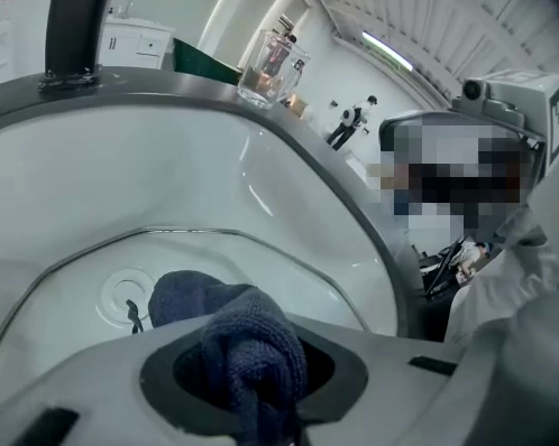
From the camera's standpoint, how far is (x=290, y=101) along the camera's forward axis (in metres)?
2.459

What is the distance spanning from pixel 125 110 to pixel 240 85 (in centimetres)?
17.9

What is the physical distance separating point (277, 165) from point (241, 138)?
0.062 metres

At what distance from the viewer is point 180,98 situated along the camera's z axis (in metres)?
0.126

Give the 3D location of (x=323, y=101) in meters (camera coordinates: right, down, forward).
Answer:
(1.345, -3.376, 4.236)

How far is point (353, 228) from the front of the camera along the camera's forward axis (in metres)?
0.224

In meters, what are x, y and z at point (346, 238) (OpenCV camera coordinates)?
(0.091, 0.020, 0.230)

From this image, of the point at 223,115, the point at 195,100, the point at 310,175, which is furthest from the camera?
the point at 310,175

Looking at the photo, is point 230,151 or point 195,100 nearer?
point 195,100

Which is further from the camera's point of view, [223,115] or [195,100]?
[223,115]

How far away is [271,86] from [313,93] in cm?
537.7

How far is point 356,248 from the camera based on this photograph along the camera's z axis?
0.226 metres

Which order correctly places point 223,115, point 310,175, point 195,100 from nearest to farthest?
point 195,100 → point 223,115 → point 310,175

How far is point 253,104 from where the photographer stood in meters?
0.223

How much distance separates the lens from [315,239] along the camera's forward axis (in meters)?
0.254

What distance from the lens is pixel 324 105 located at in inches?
168.65

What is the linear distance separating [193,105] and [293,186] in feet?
0.521

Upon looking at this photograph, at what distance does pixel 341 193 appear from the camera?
0.220 metres

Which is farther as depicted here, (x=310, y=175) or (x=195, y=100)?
(x=310, y=175)

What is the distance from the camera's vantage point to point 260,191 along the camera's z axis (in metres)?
0.252

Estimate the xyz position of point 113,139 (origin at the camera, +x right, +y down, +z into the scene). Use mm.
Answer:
(-138, -76, 96)

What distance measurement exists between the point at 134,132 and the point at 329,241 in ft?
0.867
